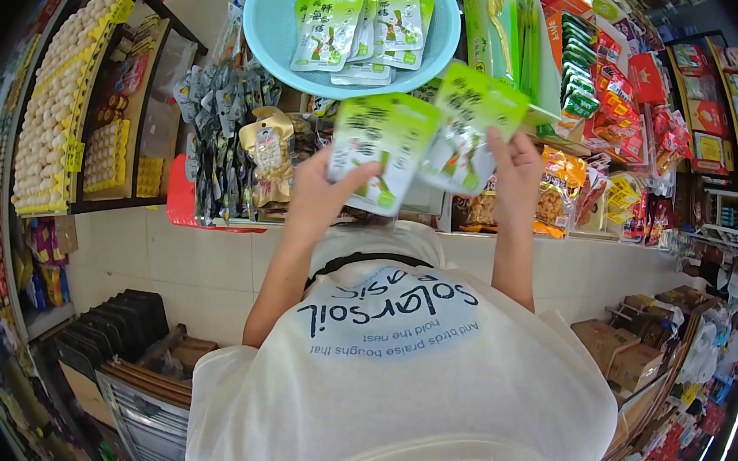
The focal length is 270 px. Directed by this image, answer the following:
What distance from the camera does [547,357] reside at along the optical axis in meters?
0.185

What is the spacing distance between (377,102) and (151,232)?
1.850 metres

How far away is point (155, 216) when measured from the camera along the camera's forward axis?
1.345 m

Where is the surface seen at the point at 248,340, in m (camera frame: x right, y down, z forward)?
(-0.182, 0.161, 0.355)

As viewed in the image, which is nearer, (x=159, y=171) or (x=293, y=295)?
(x=293, y=295)

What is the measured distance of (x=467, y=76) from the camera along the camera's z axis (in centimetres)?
25.3

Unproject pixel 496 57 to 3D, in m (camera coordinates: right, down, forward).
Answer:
(0.199, -0.281, 0.336)

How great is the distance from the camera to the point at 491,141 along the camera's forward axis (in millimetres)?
285

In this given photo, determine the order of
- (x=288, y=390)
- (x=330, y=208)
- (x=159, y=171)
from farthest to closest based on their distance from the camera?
(x=159, y=171)
(x=330, y=208)
(x=288, y=390)

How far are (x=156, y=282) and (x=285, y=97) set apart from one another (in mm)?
1647

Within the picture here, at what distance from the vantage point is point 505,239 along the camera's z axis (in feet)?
1.001

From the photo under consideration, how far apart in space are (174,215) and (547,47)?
128.5cm

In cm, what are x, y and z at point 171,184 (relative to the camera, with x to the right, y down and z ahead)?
(-82.5, -20.5, 91.3)

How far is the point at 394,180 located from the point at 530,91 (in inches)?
12.75

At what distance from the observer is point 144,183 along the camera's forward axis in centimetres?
116.6

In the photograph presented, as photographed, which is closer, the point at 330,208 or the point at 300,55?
the point at 330,208

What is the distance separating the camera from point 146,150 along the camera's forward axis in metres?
0.997

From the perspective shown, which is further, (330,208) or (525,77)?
(525,77)

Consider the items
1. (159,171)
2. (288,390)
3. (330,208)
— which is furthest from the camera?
(159,171)

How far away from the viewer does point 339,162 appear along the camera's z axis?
12.02 inches

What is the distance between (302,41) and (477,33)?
0.286 m

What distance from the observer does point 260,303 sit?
33.7 cm

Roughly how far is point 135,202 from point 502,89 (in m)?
1.433
